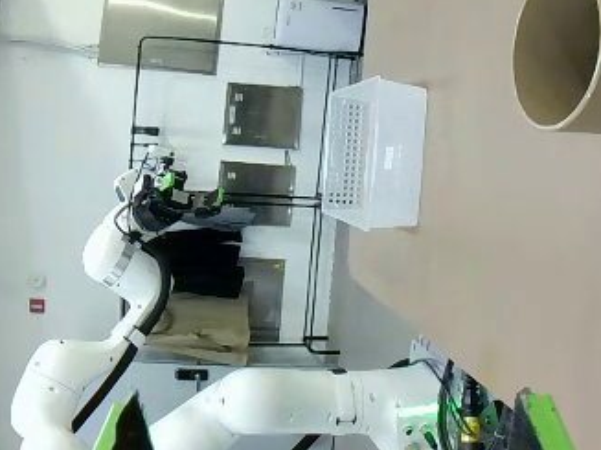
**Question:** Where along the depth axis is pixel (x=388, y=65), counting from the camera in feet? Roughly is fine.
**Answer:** approximately 4 feet

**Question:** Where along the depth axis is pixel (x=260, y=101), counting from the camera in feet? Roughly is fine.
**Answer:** approximately 14 feet

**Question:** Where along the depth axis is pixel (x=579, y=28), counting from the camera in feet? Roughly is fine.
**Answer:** approximately 1 foot

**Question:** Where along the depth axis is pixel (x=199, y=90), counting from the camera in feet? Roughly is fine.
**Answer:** approximately 14 feet

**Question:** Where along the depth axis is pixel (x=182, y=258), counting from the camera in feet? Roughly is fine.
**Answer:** approximately 13 feet

